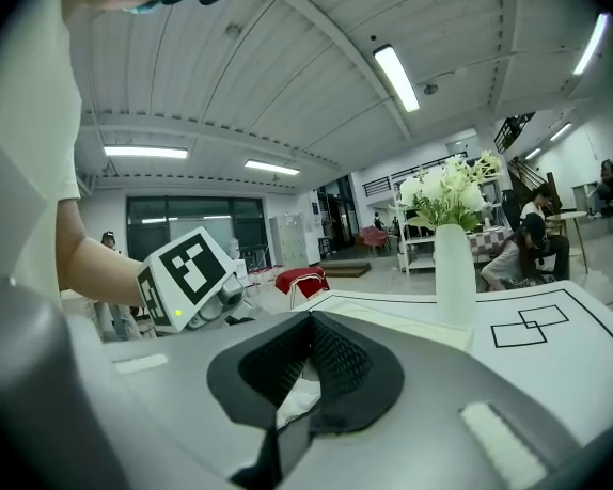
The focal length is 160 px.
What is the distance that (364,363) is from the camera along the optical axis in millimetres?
76

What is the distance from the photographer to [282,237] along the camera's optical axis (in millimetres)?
3978

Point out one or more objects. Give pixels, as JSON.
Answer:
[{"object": "tissue", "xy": [293, 399]}]

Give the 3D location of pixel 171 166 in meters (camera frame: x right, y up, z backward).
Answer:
(-2.432, 1.359, -2.195)

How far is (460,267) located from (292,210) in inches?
173.73

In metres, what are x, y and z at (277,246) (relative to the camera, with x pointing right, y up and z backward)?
(-0.751, -0.031, -4.085)

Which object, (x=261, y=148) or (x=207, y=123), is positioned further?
(x=261, y=148)

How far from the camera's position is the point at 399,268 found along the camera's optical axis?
294.1 centimetres

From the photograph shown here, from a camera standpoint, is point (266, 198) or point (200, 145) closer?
point (200, 145)

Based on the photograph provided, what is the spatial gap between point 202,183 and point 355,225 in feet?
13.577

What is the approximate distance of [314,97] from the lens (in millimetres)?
1503

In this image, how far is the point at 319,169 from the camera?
11.647ft

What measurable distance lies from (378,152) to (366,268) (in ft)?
8.298

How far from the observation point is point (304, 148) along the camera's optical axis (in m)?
2.672

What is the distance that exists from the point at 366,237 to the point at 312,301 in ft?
12.770

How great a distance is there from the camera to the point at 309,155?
2.893m

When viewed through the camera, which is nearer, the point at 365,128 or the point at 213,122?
the point at 213,122

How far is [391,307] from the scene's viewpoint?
37.4 cm
